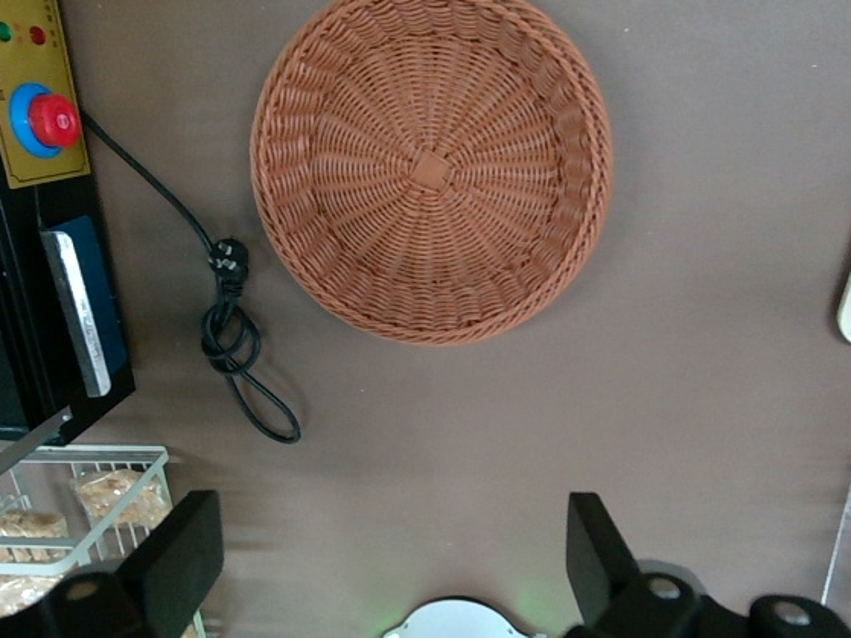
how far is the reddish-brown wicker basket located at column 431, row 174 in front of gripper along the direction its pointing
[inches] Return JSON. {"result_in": 14.6}
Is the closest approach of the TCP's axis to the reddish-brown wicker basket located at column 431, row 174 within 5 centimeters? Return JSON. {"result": false}
